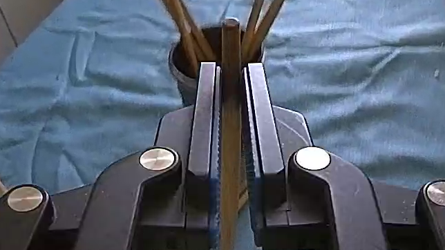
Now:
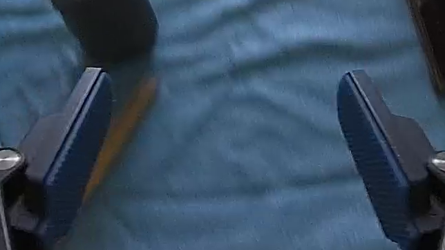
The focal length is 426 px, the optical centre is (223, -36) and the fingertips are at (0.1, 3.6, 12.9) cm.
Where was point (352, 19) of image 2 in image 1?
[438, 140]
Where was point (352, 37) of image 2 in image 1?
[437, 156]
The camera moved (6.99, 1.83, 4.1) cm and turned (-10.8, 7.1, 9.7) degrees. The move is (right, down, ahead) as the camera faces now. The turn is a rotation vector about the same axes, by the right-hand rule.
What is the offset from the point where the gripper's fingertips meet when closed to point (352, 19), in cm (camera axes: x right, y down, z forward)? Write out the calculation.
In image 1: (438, 140)
Lens distortion: too large to triangulate
Depth by eye ≈ 34.3 cm
Right of the camera ≈ 10.8 cm
Down from the camera ≈ 4.6 cm
Offset = (right, down, depth) − fingertips = (10.8, 4.6, 34.3) − (0.1, 3.6, 12.9) = (10.7, 1.0, 21.4) cm
Would the fingertips close on that exact spot? no
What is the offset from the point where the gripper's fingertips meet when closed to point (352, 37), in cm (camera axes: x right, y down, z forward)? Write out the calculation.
In image 1: (437, 156)
Lens distortion: too large to triangulate
Depth by eye ≈ 32.8 cm
Right of the camera ≈ 10.3 cm
Down from the camera ≈ 5.9 cm
Offset = (right, down, depth) − fingertips = (10.3, 5.9, 32.8) − (0.1, 3.6, 12.9) = (10.2, 2.3, 19.9) cm
Would the fingertips close on that exact spot? no
